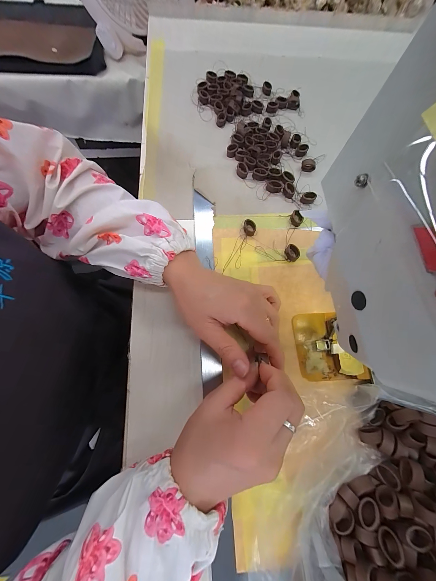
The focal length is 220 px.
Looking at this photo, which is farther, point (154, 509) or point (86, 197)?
point (86, 197)

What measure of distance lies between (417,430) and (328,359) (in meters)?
0.091

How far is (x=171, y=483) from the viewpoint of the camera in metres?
0.147

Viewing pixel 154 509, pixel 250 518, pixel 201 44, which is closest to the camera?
pixel 154 509

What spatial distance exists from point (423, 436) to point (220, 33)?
28.90 inches

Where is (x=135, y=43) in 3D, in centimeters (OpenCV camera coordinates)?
(-19.2, -57.5, 49.4)

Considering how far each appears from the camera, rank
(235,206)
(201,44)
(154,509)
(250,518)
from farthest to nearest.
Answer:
(201,44), (235,206), (250,518), (154,509)

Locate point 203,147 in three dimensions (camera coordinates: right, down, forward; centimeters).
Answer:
(-2.2, -22.1, 33.0)

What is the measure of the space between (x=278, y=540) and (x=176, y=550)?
10.5cm

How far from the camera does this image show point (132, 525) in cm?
14.0

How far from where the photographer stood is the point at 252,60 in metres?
0.412

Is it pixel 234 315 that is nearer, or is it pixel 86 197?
pixel 234 315

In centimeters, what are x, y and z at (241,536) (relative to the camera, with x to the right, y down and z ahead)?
(2.0, 21.4, 19.5)

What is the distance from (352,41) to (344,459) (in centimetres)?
70.3

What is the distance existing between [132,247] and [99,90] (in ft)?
1.767

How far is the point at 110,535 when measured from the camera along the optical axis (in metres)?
0.135

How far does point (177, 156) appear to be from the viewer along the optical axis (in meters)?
0.320

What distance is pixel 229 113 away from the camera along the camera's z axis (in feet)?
1.133

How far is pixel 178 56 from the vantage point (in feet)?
1.362

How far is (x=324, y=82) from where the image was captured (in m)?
0.492

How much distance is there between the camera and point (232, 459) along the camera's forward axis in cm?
13.6

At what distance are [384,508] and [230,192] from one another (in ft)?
1.186

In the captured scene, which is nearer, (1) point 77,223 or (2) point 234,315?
(2) point 234,315
